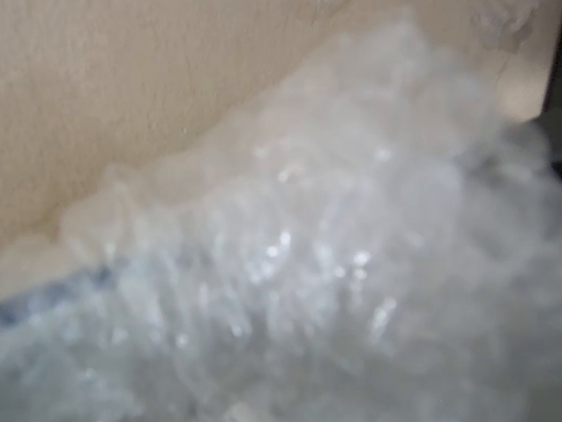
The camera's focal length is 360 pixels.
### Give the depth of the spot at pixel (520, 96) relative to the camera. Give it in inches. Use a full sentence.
Relative to the camera, the spot at pixel (520, 96) sits at a depth of 7 in.

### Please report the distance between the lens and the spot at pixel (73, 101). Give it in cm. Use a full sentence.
From the lens, the spot at pixel (73, 101) is about 7 cm away.

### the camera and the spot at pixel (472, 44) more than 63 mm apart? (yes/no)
yes

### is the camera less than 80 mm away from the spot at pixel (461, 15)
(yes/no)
no

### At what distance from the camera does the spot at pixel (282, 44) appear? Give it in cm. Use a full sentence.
The depth of the spot at pixel (282, 44) is 10 cm.

